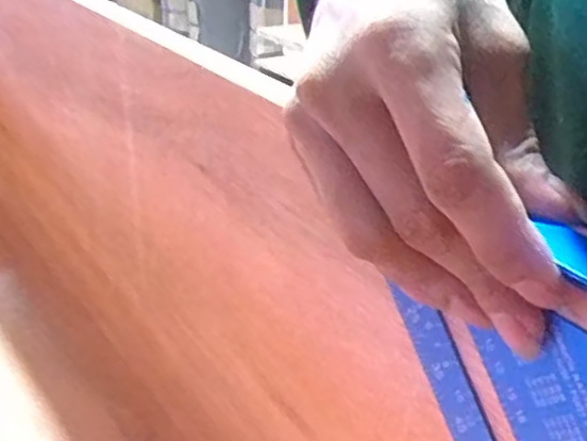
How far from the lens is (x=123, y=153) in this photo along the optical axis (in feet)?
1.659

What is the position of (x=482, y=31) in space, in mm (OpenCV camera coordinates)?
(61, -60, 231)

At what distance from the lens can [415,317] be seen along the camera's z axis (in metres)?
0.275

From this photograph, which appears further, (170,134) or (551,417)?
(170,134)

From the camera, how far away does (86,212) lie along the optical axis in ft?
1.992

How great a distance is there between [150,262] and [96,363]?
0.151m

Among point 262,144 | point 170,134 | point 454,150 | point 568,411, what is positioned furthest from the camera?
point 170,134

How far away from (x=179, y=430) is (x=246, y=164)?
264mm

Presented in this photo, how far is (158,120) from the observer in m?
0.443

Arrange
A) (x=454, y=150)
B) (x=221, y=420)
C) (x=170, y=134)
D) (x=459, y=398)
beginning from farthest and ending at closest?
(x=221, y=420) → (x=170, y=134) → (x=459, y=398) → (x=454, y=150)

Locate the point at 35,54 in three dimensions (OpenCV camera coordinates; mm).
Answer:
(-195, -125, 588)

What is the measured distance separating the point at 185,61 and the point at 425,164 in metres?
0.227

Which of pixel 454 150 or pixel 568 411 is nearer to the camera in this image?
pixel 454 150

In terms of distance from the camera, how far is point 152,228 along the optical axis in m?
0.492

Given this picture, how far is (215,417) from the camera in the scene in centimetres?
48.9

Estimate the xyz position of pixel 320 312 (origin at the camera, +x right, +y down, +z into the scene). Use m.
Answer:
(0.013, 0.043, 0.337)

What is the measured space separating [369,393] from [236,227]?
4.66 inches

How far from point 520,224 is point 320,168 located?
0.068m

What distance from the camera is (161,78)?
425 millimetres

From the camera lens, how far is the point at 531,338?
0.715ft

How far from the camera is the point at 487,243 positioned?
19.6 centimetres

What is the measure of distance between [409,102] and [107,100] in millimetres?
344

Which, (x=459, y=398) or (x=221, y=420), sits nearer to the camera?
(x=459, y=398)
